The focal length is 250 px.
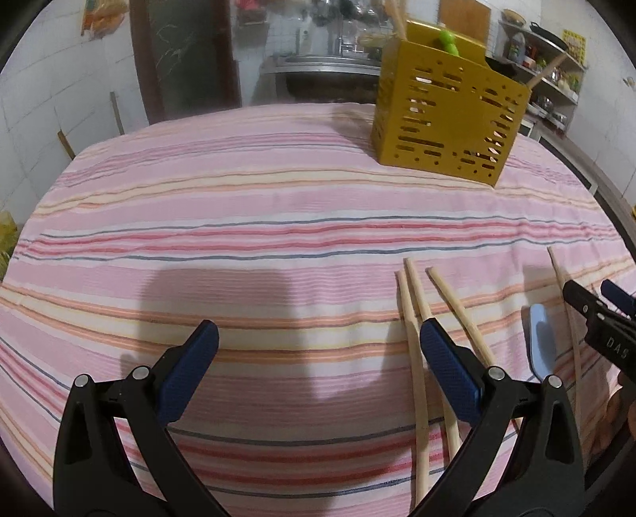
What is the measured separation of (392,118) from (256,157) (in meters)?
0.136

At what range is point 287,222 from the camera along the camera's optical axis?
0.557ft

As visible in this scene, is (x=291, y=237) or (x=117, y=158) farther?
(x=117, y=158)

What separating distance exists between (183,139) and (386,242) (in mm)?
278

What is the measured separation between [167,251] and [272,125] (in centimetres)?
20.8

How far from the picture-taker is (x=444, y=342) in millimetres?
85

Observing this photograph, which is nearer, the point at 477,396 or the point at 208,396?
the point at 477,396

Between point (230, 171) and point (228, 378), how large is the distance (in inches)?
6.96

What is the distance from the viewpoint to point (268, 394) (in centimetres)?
10.1

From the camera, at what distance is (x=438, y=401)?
0.097 meters

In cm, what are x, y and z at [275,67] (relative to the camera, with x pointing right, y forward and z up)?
(-15.1, 68.4, 66.3)

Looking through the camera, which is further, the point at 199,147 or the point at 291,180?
the point at 199,147

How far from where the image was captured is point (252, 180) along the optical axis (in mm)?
200

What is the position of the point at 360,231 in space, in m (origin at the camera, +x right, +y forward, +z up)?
(0.029, 0.167, 0.015)

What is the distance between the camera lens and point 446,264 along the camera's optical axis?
5.93 inches

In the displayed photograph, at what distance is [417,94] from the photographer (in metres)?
0.171

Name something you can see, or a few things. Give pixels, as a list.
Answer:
- smooth light-blue plastic spoon handle (540, 346)

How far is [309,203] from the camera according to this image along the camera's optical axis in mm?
183
